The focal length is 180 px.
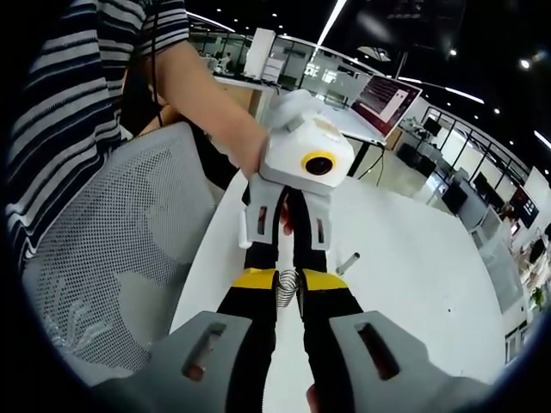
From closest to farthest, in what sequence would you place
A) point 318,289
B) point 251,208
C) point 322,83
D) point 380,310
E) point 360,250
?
point 318,289 → point 251,208 → point 380,310 → point 360,250 → point 322,83

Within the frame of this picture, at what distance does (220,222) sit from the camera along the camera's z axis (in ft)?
1.089

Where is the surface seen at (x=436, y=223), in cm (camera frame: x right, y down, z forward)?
(77.2, 12.2, 66.5)

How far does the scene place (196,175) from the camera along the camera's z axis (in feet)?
0.973

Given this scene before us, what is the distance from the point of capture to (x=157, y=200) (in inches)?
8.34

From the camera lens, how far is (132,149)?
16.4cm

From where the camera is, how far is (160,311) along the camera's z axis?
183 mm

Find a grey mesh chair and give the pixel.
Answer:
(113, 249)

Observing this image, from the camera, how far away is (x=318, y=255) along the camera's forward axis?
0.531 ft

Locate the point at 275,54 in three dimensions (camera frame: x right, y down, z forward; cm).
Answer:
(-17.9, -384.3, 373.9)

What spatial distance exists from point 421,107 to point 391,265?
5.830m

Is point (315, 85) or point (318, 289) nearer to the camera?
point (318, 289)

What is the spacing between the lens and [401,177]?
298.3 centimetres

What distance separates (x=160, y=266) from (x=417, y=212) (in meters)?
0.916

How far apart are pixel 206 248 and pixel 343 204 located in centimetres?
39.5

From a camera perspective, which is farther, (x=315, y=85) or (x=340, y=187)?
(x=315, y=85)

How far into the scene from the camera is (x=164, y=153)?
219mm

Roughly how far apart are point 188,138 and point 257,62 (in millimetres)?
3833
